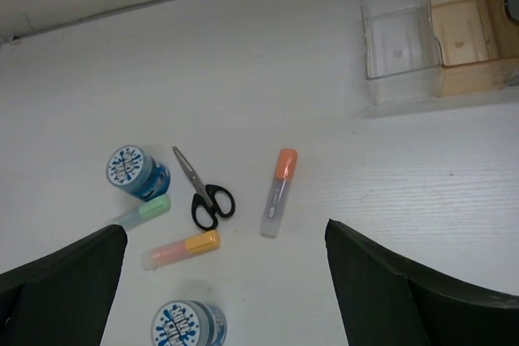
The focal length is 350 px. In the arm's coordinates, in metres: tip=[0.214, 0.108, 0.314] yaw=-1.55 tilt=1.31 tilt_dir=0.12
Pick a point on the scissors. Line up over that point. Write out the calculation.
Scissors: pixel (204, 198)
Where the gripper would land: (323, 299)
Error right in the image ≈ -0.148 m
Error up in the image ≈ 0.144 m
Image right, in the arm's axes = (cos(yaw), sin(yaw)) = (cos(-1.55), sin(-1.55)) = (0.021, -1.000)
Image up, in the arm's axes = (-sin(yaw), cos(yaw)) = (1.000, 0.021)
Move = error right * image right + error up * image up = -0.148 * (0.021, -1.000) + 0.144 * (1.000, 0.021) = (0.141, 0.151) m
Target = tip + move = (0.214, 0.108) + (0.141, 0.151) = (0.355, 0.259) m
Length of the move = sqrt(0.141^2 + 0.151^2) = 0.207 m
Already lined up (within 0.02 m)? 0.207 >= 0.02, so no
